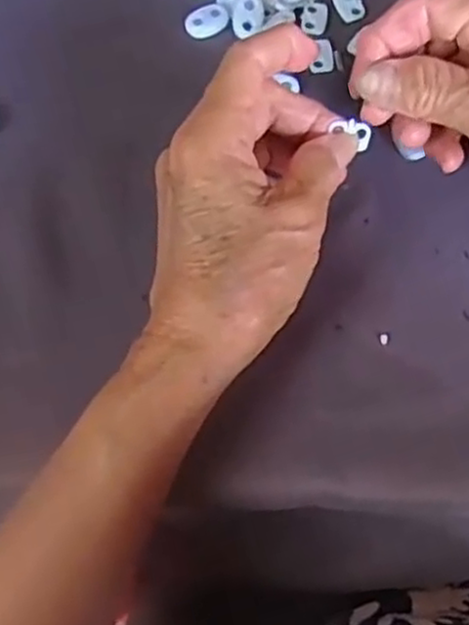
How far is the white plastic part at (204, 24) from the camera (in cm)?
36.4
